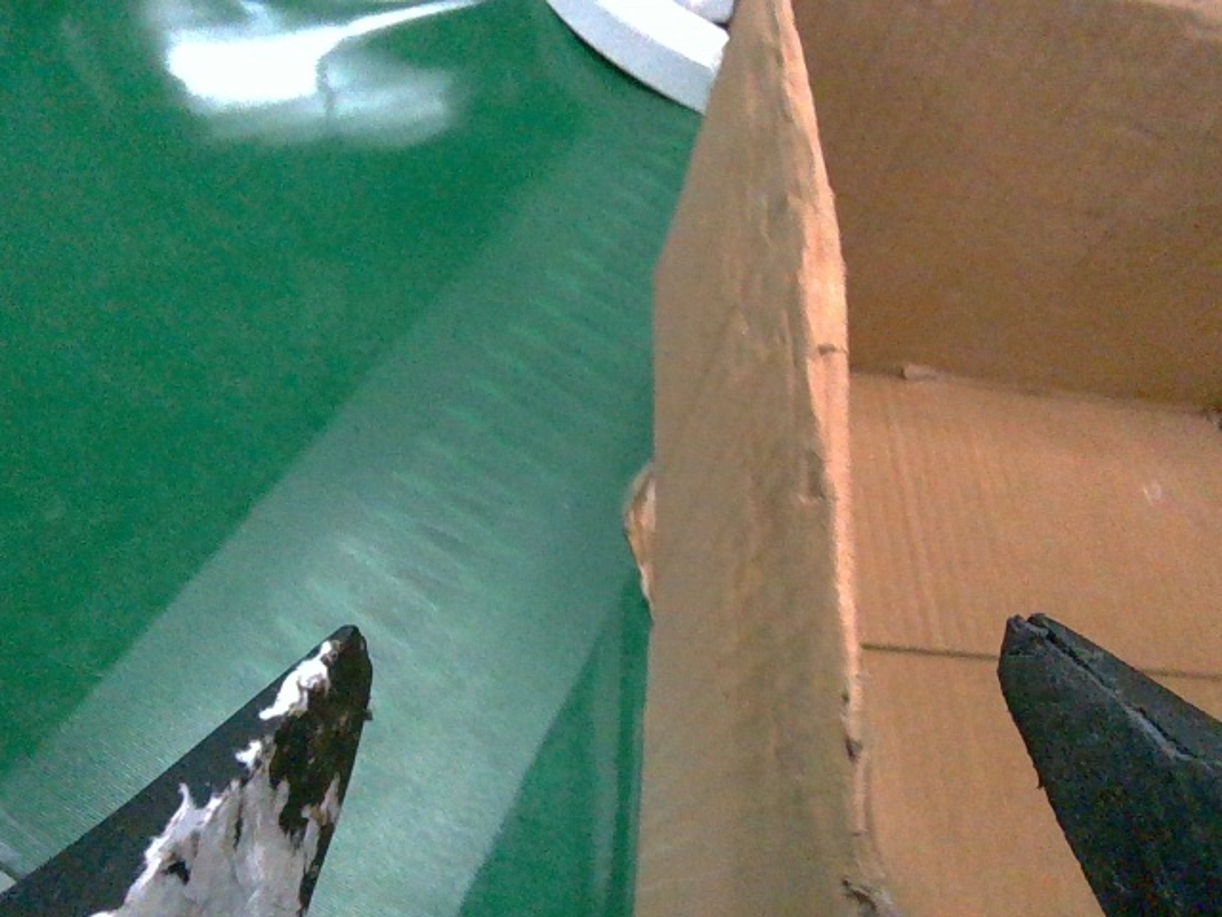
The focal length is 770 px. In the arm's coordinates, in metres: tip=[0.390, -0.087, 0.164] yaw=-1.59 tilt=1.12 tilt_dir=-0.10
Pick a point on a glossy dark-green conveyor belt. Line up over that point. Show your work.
Glossy dark-green conveyor belt: at (329, 247)
Going straight down, the gripper lands at: (576, 849)
Gap right in the picture ≈ -0.129 m
Gap up in the picture ≈ 0.270 m
Picture right, in the arm's axes = (cos(yaw), sin(yaw)) = (cos(-1.59), sin(-1.59)) = (-0.019, -1.000)
Picture up, in the arm's axes = (-sin(yaw), cos(yaw)) = (1.000, -0.019)
Move = gap right × picture right + gap up × picture up = -0.129 × (-0.019, -1.000) + 0.270 × (1.000, -0.019) = (0.272, 0.124) m
Target = tip + move = (0.390, -0.087) + (0.272, 0.124) = (0.662, 0.037) m
Distance to move = √(0.272² + 0.124²) = 0.299 m
Lined up before the move (within 0.02 m)? 0.299 ≥ 0.02, so no
